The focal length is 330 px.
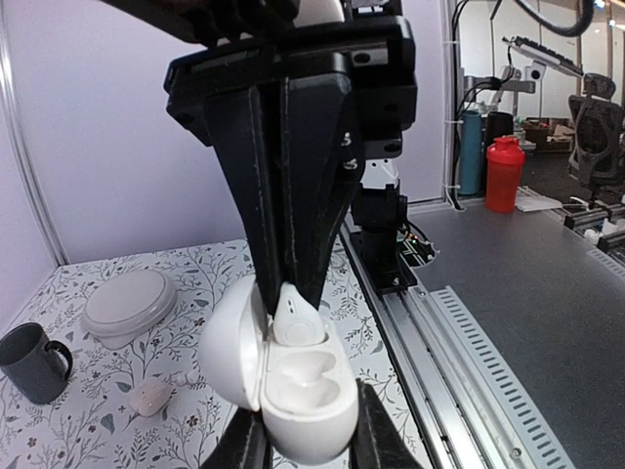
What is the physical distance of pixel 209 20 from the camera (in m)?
0.07

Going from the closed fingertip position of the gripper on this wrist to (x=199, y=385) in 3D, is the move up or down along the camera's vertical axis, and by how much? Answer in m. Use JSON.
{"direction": "down", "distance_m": 0.141}

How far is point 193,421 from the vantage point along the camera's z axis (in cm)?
31.8

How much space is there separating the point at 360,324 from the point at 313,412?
392mm

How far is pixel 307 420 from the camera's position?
0.06 m

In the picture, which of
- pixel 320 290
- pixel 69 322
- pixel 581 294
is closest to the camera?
pixel 320 290

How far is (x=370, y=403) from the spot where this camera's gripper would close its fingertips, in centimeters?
2.5

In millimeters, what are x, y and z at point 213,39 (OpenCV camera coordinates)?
(-26, -51, 77)

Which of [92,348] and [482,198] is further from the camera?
[482,198]

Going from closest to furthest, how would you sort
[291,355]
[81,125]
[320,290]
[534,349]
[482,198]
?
[291,355], [320,290], [534,349], [81,125], [482,198]

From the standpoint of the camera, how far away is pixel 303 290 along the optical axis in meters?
0.11

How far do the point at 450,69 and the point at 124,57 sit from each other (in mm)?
700

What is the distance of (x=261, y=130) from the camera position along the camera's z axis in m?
0.10

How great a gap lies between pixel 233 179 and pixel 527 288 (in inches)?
20.37

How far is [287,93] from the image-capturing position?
0.10 meters

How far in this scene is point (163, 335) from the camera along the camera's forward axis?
45.3cm

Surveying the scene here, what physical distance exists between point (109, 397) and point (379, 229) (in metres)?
0.47

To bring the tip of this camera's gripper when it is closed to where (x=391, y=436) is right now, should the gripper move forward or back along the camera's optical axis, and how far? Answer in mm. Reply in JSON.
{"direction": "back", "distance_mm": 29}

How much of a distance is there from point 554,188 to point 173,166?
118.53 inches

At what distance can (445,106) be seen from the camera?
2.239 ft

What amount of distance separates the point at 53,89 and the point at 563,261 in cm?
111.8

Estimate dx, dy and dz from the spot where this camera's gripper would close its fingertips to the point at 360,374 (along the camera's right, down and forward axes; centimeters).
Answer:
(6.0, 11.8, 27.1)

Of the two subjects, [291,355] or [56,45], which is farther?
[56,45]

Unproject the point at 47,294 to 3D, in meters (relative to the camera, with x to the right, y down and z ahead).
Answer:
(-0.583, 0.143, 0.572)

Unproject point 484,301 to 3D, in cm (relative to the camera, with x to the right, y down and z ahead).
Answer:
(26.1, 10.6, 44.2)

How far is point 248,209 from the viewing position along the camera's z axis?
4.27 inches
